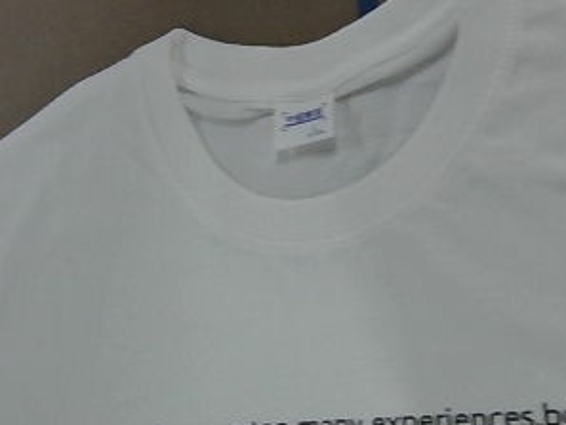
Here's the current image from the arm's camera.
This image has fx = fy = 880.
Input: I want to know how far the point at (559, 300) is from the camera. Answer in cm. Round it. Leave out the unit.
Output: 34
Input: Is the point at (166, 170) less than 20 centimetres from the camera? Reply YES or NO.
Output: NO
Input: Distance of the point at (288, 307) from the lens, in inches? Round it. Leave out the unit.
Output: 15
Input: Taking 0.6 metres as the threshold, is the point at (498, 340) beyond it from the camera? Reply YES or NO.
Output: NO
